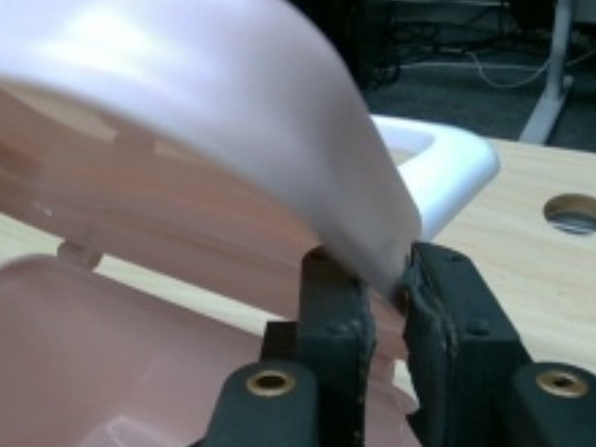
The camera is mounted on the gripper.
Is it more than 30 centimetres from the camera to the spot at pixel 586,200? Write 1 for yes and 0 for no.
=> 1
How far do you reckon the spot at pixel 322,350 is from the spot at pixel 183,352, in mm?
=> Roughly 205 millimetres
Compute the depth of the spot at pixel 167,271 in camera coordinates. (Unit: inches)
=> Roughly 9.4 inches
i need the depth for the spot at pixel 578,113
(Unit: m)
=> Roughly 1.642 metres
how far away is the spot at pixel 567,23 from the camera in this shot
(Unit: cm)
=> Roughly 152.3 centimetres
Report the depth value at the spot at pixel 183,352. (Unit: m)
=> Roughly 0.269 metres
